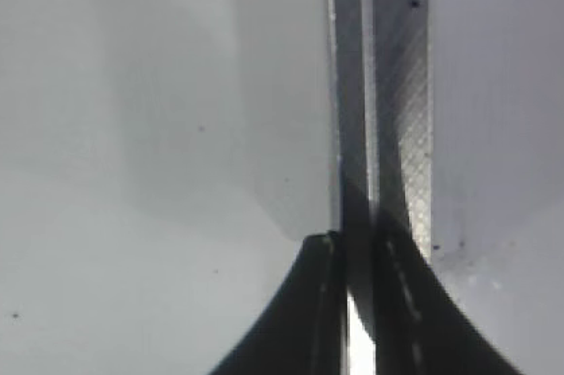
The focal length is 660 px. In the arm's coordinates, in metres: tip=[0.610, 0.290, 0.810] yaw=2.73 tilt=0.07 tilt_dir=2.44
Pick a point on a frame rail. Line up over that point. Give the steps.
Frame rail: pixel (380, 51)
Going straight down, the gripper lands at: (353, 235)
Offset right in the picture ≈ 0.004 m
Offset up in the picture ≈ 0.040 m
Picture right, in the arm's axes = (cos(yaw), sin(yaw)) = (cos(2.73), sin(2.73)) = (-0.916, 0.400)
Picture up, in the arm's axes = (-sin(yaw), cos(yaw)) = (-0.400, -0.916)
Move = offset right × picture right + offset up × picture up = 0.004 × (-0.916, 0.400) + 0.040 × (-0.400, -0.916) = (-0.020, -0.035) m
New position = tip + move = (0.610, 0.290) + (-0.020, -0.035) = (0.590, 0.255) m
Length of the move = √((-0.020)² + (-0.035)²) = 0.040 m
Lined up to begin with (within 0.02 m)? 0.040 ≥ 0.02, so no
